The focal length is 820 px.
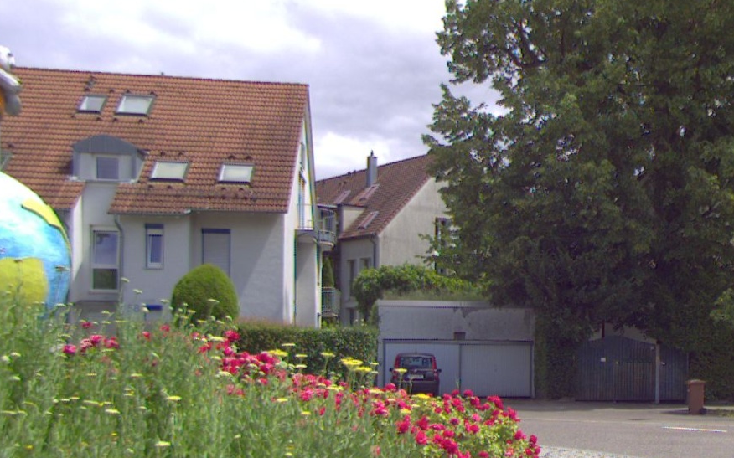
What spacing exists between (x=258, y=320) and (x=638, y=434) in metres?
14.3

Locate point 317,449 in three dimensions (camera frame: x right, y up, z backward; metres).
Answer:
(-0.26, -1.11, -4.39)

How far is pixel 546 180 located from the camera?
2776cm

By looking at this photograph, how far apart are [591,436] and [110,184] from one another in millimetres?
22569

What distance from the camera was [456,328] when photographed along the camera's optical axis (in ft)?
101

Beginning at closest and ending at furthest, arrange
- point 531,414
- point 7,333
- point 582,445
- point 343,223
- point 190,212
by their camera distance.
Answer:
point 7,333 → point 582,445 → point 531,414 → point 190,212 → point 343,223

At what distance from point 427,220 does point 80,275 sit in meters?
23.2

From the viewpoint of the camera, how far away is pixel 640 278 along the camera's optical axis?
27.2 metres

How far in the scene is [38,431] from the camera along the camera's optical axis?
4653 millimetres

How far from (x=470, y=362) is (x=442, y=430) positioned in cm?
2512

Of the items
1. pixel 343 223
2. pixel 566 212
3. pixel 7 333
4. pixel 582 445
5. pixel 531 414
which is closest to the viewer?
pixel 7 333

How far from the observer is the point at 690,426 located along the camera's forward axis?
51.5 ft

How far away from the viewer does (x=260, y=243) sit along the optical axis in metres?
31.5

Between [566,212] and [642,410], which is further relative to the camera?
[566,212]

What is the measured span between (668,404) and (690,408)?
3.85ft

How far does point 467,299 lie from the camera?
3083 cm

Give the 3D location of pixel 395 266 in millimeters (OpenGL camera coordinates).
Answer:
(1425, -1731, -40734)

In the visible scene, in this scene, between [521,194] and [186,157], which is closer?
[521,194]

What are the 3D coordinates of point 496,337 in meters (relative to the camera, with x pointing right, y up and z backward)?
(4.81, -3.87, -30.69)

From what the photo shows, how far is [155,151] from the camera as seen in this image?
3305 cm

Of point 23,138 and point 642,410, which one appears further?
point 23,138

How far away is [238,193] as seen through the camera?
31.1 m

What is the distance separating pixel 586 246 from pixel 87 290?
17.7 meters
